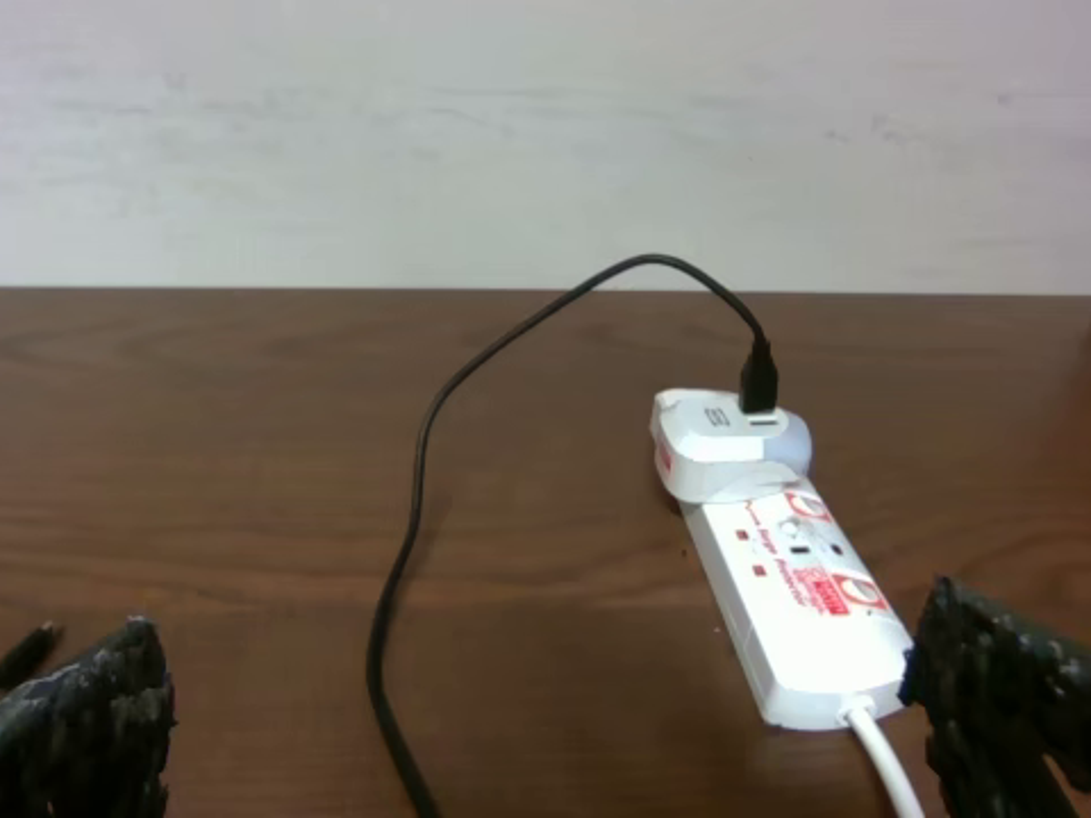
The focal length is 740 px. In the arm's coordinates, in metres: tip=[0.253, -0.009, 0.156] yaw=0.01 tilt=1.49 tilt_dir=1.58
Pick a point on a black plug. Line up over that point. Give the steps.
Black plug: pixel (760, 371)
Going straight down, the gripper lands: below the picture
Offset right in the picture ≈ 0.111 m
Offset up in the picture ≈ 0.238 m
Picture right, in the arm's axes = (cos(yaw), sin(yaw)) = (cos(0.01), sin(0.01)) = (1.000, 0.010)
Picture up, in the arm's axes = (-sin(yaw), cos(yaw)) = (-0.010, 1.000)
Move = offset right × picture right + offset up × picture up = 0.111 × (1.000, 0.010) + 0.238 × (-0.010, 1.000) = (0.109, 0.239) m
Target = tip + move = (0.253, -0.009) + (0.109, 0.239) = (0.362, 0.230) m
Distance to move = √(0.109² + 0.239²) = 0.263 m
Lined up already (within 0.02 m)? 0.263 ≥ 0.02, so no
